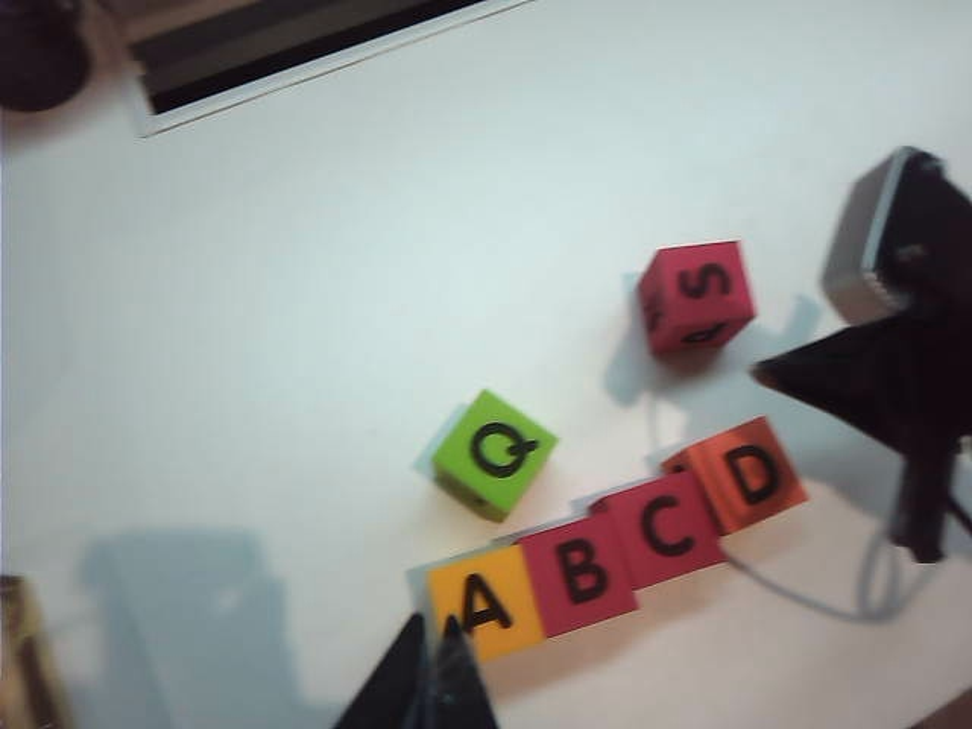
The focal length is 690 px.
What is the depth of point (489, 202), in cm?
47.5
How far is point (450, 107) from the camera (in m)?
0.497
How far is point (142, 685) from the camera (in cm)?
37.3
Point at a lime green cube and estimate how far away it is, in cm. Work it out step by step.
Pixel: (494, 453)
Edges: (451, 426), (531, 481)
Span in the image = √((531 − 451)² + (481 − 426)²) = 97 px
Real span ≈ 5.3 cm
Distance = focal length × real span / span in the image = 690 × 5.3 / 97 = 37.7 cm
